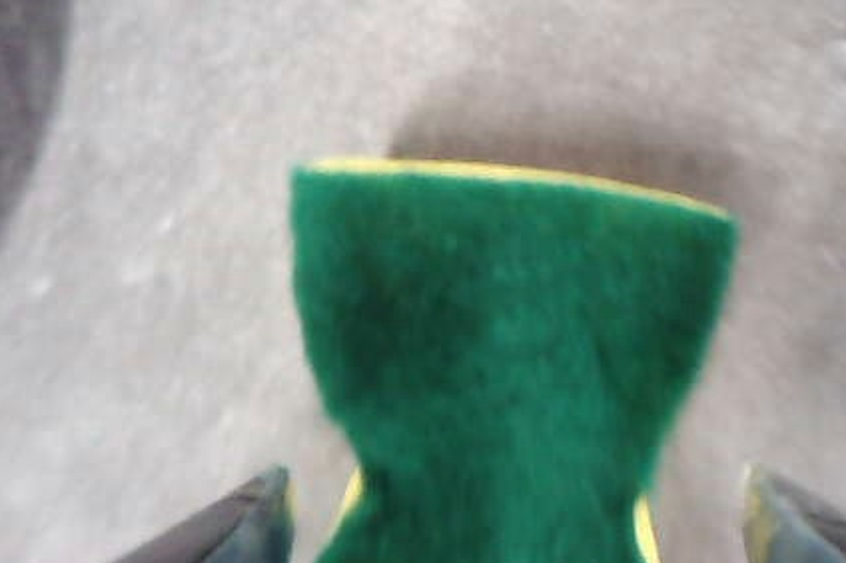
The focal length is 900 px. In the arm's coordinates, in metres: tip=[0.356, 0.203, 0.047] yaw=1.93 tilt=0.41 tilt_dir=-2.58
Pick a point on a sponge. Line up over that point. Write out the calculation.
Sponge: pixel (507, 320)
Going straight down, the gripper lands at: (519, 490)
Error right in the picture ≈ -0.002 m
Error up in the picture ≈ 0.025 m
Picture right, in the arm's axes = (cos(yaw), sin(yaw)) = (cos(1.93), sin(1.93)) = (-0.352, 0.936)
Picture up, in the arm's axes = (-sin(yaw), cos(yaw)) = (-0.936, -0.352)
Move = error right · picture right + error up · picture up = -0.002 · (-0.352, 0.936) + 0.025 · (-0.936, -0.352) = (-0.023, -0.011) m
Target = tip + move = (0.356, 0.203) + (-0.023, -0.011) = (0.333, 0.192) m
Distance to move = √((-0.023)² + (-0.011)²) = 0.025 m
Lined up before moving (within 0.02 m)? 0.025 ≥ 0.02, so no
